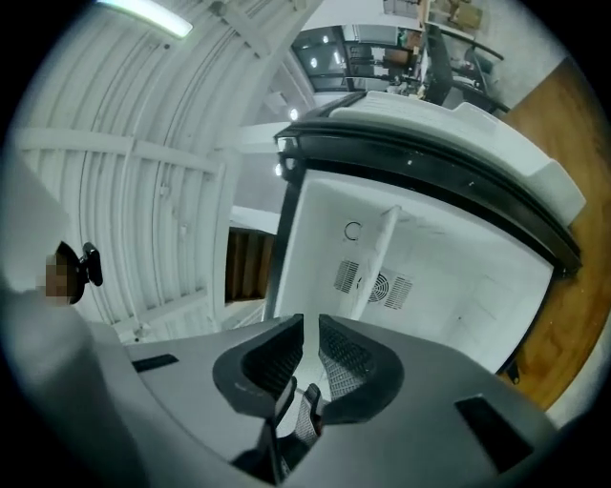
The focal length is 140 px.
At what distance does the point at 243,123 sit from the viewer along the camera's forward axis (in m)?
1.291

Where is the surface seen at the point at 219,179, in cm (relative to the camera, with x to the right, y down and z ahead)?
(-98.4, -72.8, 136.9)

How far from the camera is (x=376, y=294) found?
33.2 centimetres

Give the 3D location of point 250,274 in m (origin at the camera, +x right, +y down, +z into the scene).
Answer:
(-0.979, 0.512, 2.339)

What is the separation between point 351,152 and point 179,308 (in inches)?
86.29

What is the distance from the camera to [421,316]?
301mm

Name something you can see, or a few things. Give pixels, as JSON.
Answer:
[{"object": "shelf", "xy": [378, 256]}]

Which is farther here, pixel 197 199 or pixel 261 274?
pixel 261 274

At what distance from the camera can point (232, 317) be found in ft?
7.324

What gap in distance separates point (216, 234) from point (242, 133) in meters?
1.191

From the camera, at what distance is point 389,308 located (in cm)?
33.0

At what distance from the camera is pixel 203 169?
50.07 inches

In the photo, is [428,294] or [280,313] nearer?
[280,313]

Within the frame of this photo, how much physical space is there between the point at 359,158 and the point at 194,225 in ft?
6.549

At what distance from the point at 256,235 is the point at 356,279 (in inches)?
82.60

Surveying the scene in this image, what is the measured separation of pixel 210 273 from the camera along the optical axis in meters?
1.641

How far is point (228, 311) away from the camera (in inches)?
82.97

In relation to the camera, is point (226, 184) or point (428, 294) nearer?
point (428, 294)
